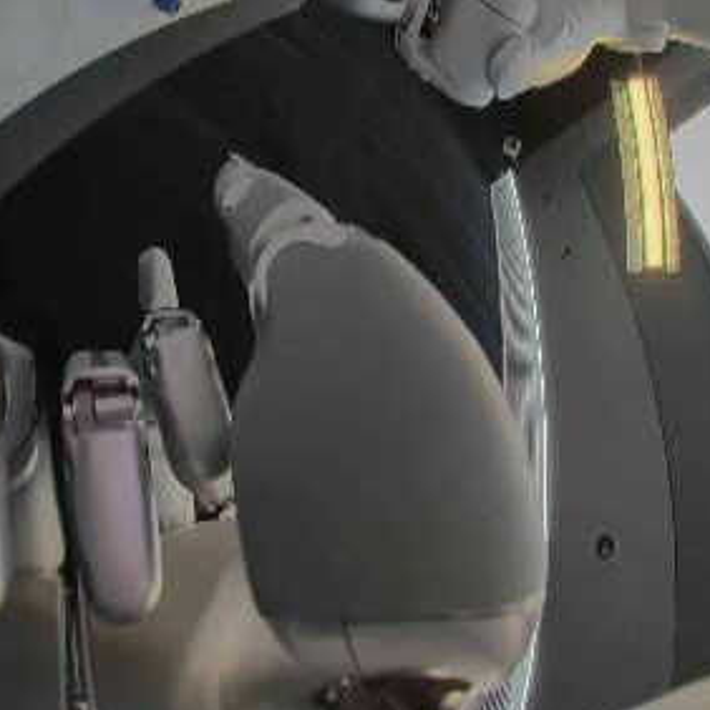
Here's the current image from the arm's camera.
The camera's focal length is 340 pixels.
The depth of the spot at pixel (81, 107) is 20.6cm.
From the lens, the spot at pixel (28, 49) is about 10.3cm away.
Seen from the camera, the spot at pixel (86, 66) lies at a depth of 17.7cm.
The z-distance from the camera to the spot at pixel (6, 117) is 12.3cm.
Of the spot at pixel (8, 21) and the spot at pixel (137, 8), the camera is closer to the spot at pixel (8, 21).
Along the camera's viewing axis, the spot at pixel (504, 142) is 271.4cm out.
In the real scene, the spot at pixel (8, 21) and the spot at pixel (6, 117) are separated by 7.7cm, point to point.
